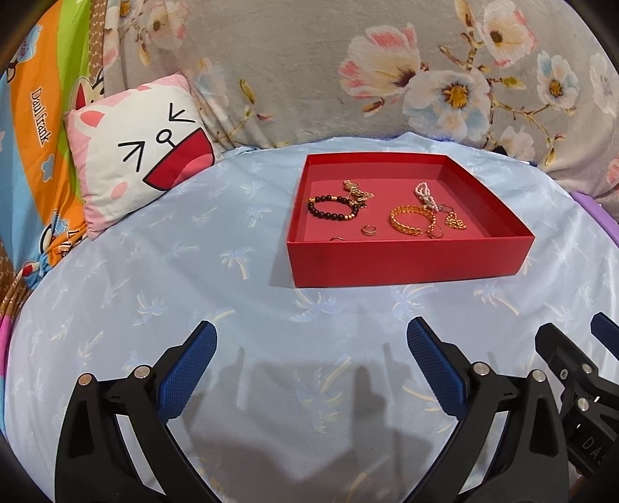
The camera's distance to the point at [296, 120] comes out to 50.1 centimetres.
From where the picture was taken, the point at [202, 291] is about 21.0 centimetres away.
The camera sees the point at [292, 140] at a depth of 54.2 centimetres.
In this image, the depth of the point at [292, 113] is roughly 48.9 centimetres.
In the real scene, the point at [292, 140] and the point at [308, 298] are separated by 46.7 centimetres, point to point.
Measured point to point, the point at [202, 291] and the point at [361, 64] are 50.0 centimetres apart.
